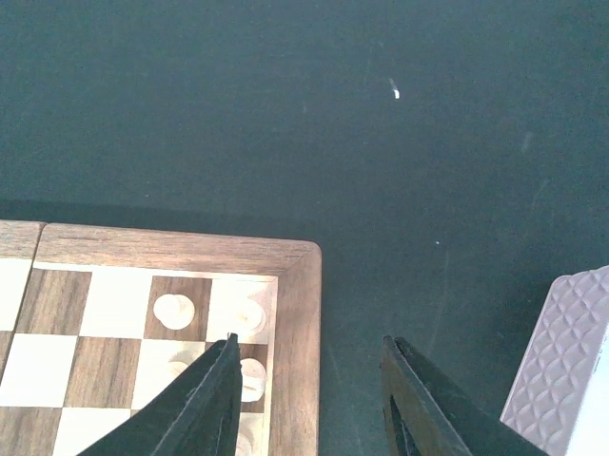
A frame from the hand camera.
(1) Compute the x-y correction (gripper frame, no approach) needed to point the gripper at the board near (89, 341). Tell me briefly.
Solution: It's 10.2 cm left and 5.1 cm down.
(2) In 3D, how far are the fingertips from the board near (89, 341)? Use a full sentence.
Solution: Measured from the fingertips, the board near (89, 341) is 12.8 cm away.
